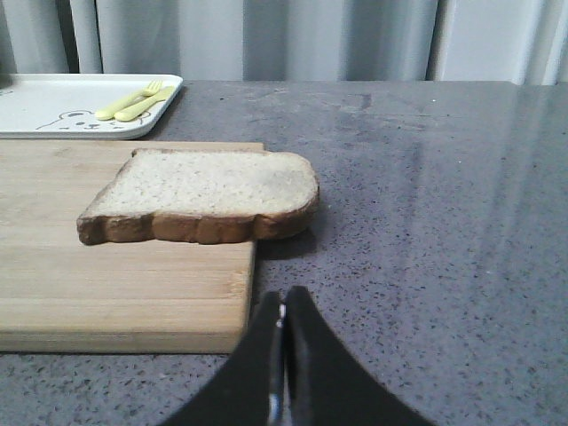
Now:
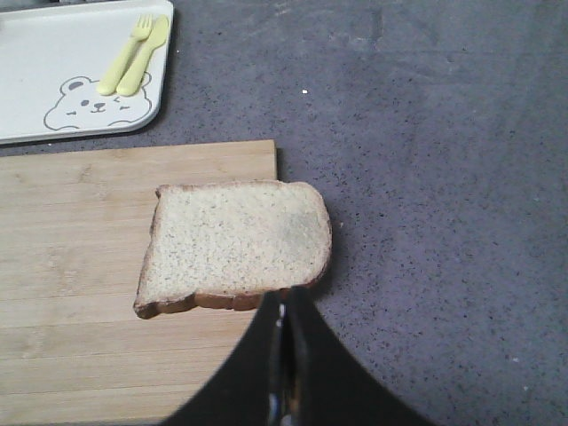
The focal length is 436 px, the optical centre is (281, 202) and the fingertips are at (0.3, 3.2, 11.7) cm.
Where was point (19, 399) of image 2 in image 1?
out of view
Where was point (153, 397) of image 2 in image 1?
[71, 308]
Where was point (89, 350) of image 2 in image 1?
[8, 265]
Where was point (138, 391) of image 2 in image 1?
[53, 302]
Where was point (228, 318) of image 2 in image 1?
[189, 249]
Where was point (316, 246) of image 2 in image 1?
[300, 190]
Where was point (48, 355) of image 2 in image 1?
out of view
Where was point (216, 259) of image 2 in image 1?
[185, 193]
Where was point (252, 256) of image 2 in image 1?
[227, 193]
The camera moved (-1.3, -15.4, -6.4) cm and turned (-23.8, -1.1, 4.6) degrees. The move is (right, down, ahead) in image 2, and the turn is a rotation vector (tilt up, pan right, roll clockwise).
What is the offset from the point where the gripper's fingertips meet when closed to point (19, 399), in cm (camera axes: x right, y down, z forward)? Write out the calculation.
In image 1: out of view, so can't triangulate
Estimated depth ≈ 28.2 cm
Right of the camera ≈ -16.7 cm
Down from the camera ≈ 12.6 cm
Offset = (right, down, depth) - fingertips = (-16.7, 12.6, 28.2) - (0.3, 3.2, 11.7) = (-17.0, 9.4, 16.5) cm
Between the fingers? no
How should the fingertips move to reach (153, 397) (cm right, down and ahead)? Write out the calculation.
In image 1: (71, 308)
Lens distortion: small
Corrected for the turn = (71, 308) rotated by (23.8, 1.1, -4.6) degrees = (87, 140)
Parallax in y = 140 - 397 = -257 px
Pixels from centre = 140 - 202 = -62 px
Depth = (focal length × move down - pixels from centre × move ahead) / parallax = (436 × (-15.4) - (-62) × (-6.4)) / (-257) = (-6714.4 - 396.8) / (-257) = -7111.2 / (-257) = 27.7 cm
Right of the camera ≈ -8.0 cm
Down from the camera ≈ 12.2 cm
Offset = (right, down, depth) - fingertips = (-8.0, 12.2, 27.7) - (0.3, 3.2, 11.7) = (-8.3, 9.0, 16.0) cm
Between the fingers? no
